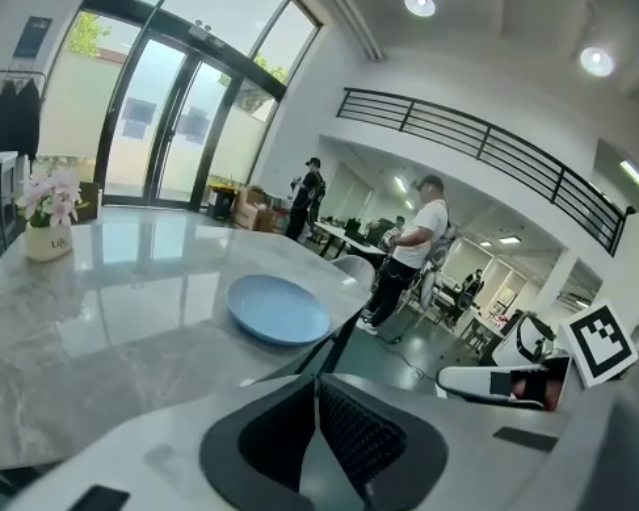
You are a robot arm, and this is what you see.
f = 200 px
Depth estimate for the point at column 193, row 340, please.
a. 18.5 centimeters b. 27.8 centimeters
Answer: b
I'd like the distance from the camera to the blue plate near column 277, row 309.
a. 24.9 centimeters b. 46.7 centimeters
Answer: b
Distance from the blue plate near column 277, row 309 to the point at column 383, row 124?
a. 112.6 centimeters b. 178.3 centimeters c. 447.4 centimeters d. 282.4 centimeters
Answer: c
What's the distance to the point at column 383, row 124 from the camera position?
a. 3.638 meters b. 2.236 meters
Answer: a
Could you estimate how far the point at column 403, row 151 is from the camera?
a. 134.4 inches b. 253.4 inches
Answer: a
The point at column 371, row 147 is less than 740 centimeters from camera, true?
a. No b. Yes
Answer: b
